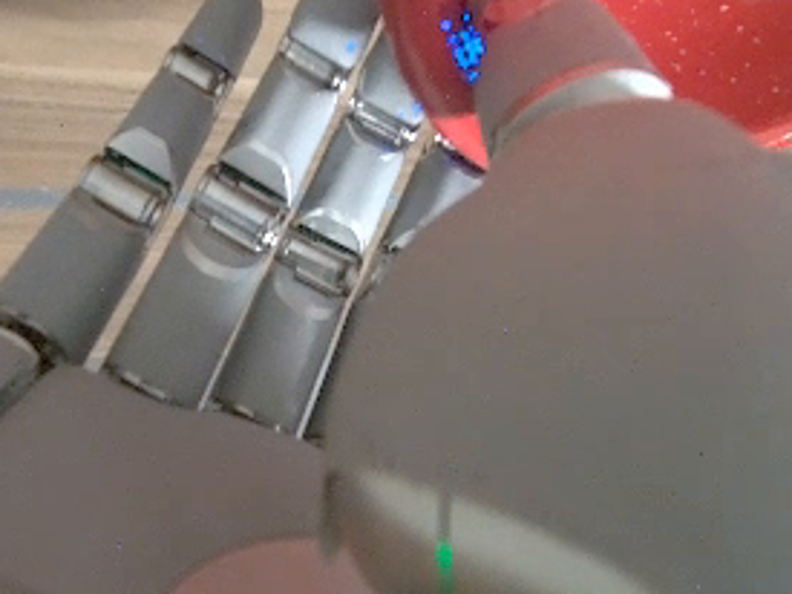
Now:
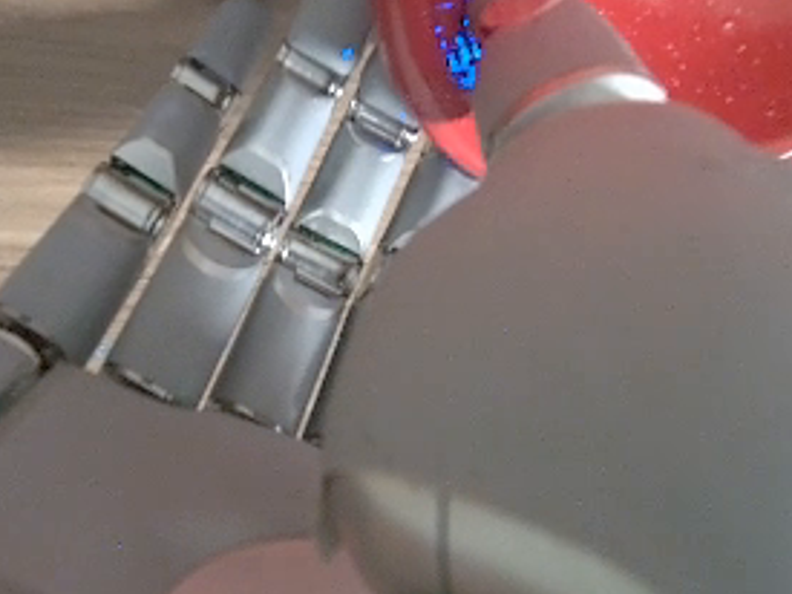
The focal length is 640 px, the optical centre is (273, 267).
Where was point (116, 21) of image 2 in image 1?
out of view
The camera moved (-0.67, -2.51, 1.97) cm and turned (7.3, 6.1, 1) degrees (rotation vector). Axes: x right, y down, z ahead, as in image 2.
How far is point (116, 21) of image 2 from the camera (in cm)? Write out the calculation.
In image 1: out of view, so can't triangulate
Estimated depth ≈ 15.4 cm
